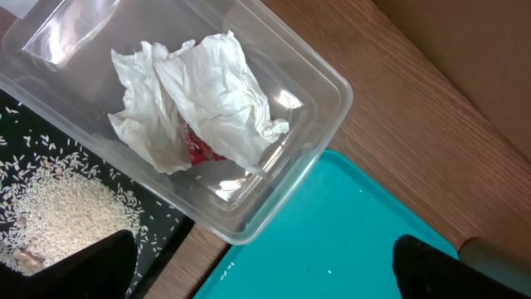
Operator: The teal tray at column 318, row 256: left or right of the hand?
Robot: Hmm, right.
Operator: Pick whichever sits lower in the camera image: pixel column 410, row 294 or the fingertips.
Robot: In the camera image, pixel column 410, row 294 appears lower than the fingertips.
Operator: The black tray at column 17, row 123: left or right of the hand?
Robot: Hmm, left.
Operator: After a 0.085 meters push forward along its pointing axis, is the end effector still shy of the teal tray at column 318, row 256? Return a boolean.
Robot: true
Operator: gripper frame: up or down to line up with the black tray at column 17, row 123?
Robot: Move the gripper down.
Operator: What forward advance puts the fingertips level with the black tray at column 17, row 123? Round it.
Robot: 0.20 meters.
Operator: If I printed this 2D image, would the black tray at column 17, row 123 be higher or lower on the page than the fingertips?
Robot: In the 2D image, the black tray at column 17, row 123 appears higher than the fingertips.
